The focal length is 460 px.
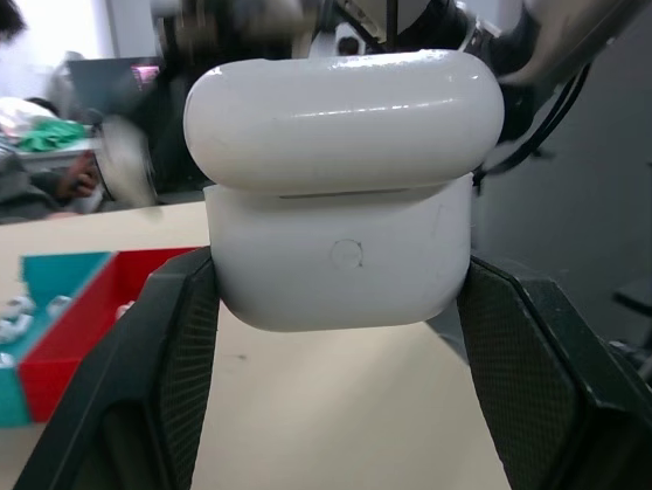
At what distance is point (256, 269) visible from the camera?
3.31 inches

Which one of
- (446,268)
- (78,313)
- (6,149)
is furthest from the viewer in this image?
(6,149)

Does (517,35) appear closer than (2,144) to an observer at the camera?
Yes

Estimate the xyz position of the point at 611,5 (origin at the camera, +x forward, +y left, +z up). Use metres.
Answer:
(0.260, -0.161, 0.135)

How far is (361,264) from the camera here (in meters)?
0.084

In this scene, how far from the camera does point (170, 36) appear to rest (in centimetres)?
17.6

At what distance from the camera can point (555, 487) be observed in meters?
0.065

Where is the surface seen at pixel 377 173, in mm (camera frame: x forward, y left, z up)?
(75, -8, 12)

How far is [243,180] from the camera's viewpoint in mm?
76

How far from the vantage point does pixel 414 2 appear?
27.7 centimetres

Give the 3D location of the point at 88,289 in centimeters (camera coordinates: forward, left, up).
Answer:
(30.9, 16.3, -3.1)

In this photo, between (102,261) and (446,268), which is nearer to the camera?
(446,268)

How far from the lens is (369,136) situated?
0.072 metres

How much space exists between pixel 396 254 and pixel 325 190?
0.018 m

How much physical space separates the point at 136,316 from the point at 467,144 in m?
0.059

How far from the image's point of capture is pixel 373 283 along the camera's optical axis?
0.278 feet

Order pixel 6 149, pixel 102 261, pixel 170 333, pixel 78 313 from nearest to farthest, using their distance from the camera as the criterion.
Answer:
pixel 170 333 → pixel 78 313 → pixel 102 261 → pixel 6 149

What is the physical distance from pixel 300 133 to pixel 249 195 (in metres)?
0.016

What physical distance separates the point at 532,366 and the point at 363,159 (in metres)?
0.039

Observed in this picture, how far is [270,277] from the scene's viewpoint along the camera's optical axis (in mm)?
84

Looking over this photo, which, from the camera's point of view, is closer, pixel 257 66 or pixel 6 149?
pixel 257 66

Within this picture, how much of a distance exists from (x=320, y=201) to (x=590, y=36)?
0.280 m
